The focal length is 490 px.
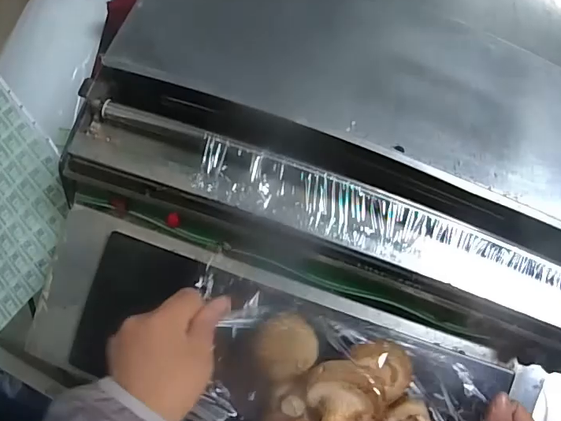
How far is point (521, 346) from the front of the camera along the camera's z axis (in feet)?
1.276

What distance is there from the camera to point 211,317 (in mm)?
350

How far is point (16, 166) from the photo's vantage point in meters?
0.493

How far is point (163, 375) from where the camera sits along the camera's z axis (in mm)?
314

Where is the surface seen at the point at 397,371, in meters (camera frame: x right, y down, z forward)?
(0.090, 0.123, 0.351)

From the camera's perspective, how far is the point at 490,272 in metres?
0.377

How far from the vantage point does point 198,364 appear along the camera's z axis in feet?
1.082

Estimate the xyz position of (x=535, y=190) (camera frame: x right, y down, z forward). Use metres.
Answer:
(0.226, -0.023, 0.390)

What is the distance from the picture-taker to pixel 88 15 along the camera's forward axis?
1.749ft

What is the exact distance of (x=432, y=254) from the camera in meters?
0.372

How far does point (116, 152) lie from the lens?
0.377m

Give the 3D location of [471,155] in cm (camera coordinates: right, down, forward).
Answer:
(16.4, -5.0, 39.3)
